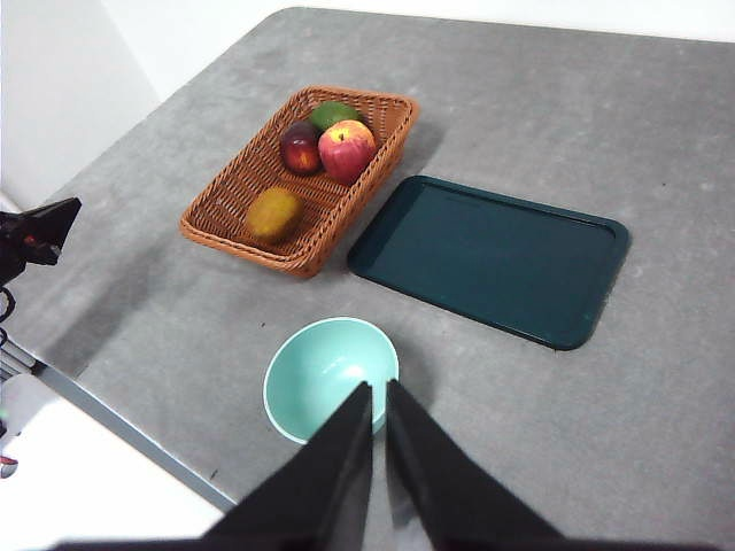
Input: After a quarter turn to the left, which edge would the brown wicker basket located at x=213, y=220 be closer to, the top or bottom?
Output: bottom
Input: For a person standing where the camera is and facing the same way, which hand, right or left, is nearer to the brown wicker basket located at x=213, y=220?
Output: left
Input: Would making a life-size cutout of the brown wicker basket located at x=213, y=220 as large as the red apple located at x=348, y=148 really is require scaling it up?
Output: no
